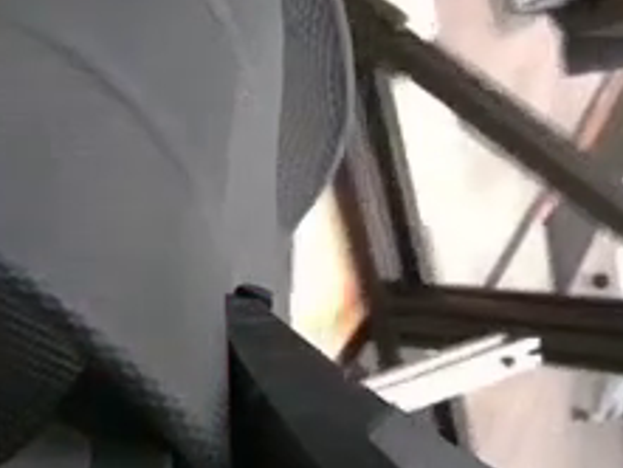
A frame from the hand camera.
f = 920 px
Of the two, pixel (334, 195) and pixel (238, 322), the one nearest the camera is pixel (238, 322).
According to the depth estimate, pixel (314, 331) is 582 millimetres from the camera.
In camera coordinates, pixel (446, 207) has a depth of 727 millimetres.
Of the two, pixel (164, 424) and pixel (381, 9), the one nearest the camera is pixel (164, 424).
